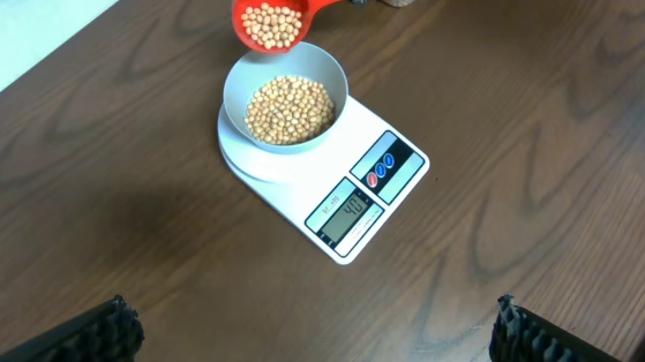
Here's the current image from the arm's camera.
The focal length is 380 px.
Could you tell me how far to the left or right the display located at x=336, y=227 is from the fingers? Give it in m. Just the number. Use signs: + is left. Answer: -0.020
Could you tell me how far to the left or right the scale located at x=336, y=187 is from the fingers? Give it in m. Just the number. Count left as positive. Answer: -0.020
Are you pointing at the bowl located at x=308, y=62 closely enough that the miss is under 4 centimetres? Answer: yes
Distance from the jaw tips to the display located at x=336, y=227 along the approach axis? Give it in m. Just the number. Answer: 0.261
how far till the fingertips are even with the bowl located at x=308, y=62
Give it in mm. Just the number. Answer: 345
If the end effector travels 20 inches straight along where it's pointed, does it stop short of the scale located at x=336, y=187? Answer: no
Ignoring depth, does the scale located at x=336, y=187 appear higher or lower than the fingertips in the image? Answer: higher
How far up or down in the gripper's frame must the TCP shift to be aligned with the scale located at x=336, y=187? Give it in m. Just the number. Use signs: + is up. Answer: -0.096
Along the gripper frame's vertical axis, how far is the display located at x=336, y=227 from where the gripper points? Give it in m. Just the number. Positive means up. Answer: -0.129
